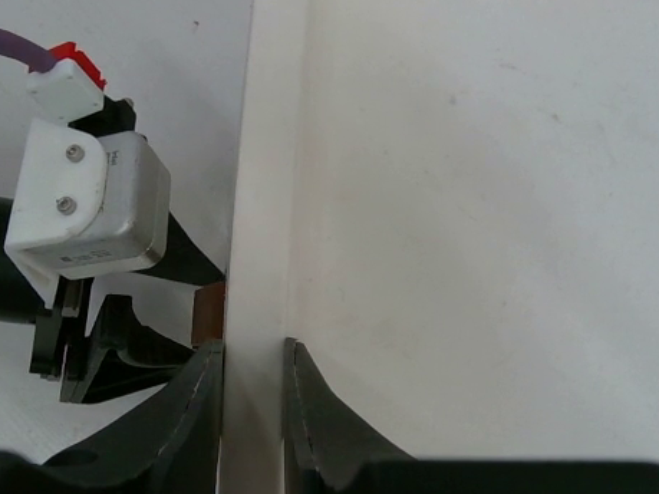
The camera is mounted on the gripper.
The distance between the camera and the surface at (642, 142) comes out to 19.9 cm.
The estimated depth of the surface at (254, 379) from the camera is 13.4 cm.
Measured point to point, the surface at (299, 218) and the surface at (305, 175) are 1.4 cm apart.
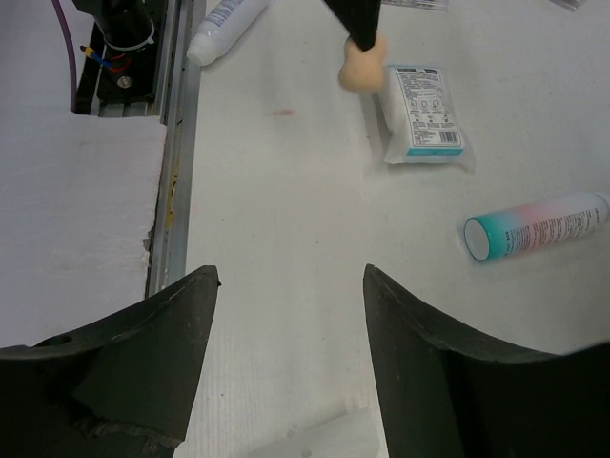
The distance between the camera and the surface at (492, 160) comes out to 42.0 cm.
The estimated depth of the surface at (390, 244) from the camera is 38.2 cm.
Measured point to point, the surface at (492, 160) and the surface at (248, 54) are 33.2 cm apart.
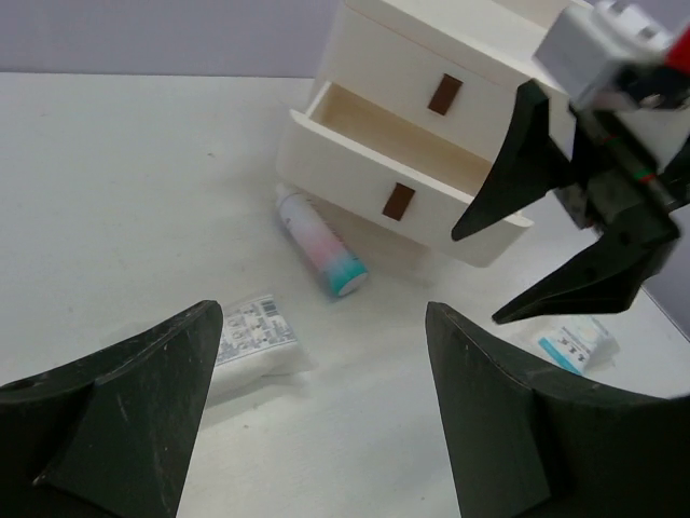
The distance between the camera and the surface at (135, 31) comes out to 55.2 cm.
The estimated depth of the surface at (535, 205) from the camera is 72.0 cm.
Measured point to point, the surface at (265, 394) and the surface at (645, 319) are 58.8 cm apart.
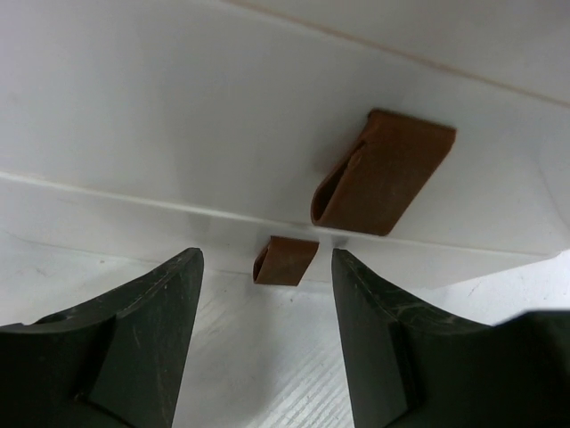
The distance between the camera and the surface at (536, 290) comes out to 24.9 cm.
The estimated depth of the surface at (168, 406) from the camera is 10.5 cm.
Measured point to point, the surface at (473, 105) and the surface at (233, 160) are 5.7 cm apart.
